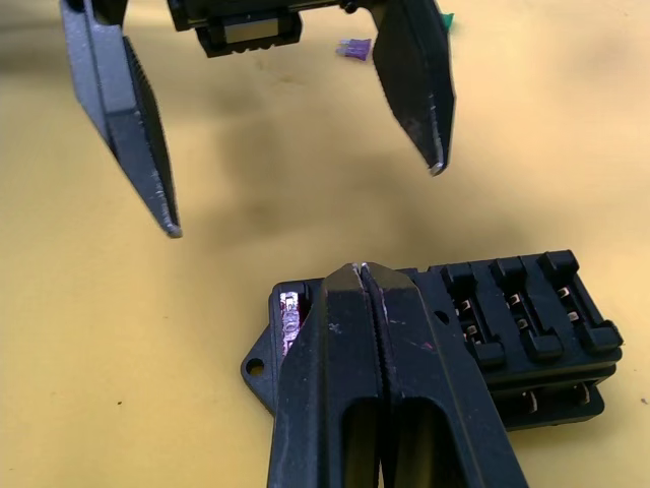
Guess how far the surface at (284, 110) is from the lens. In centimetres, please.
Along the camera's viewing axis, the surface at (284, 110) is 17.7 centimetres out.

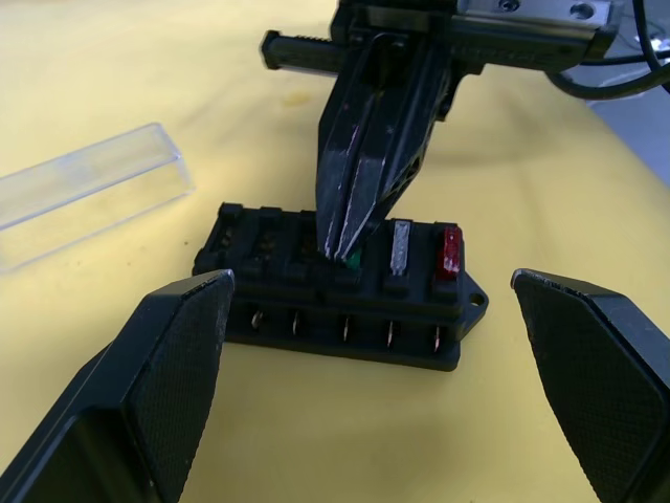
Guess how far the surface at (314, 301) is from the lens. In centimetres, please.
Along the camera's viewing axis, the surface at (314, 301) is 12.8 centimetres out.

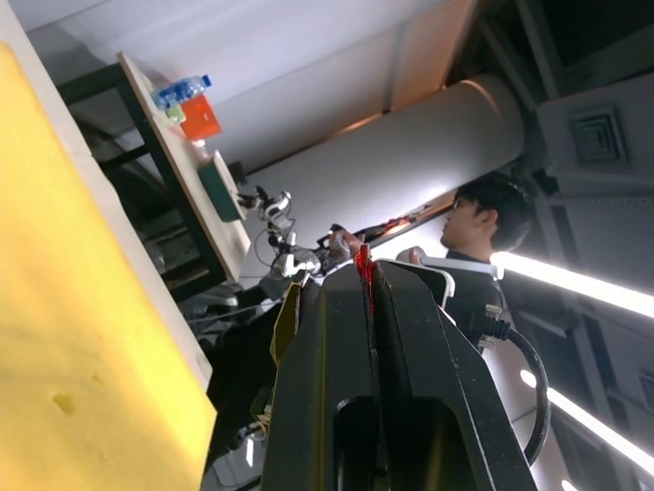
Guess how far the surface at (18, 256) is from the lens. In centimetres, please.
Along the camera's viewing axis, the surface at (18, 256) is 29.8 centimetres out.

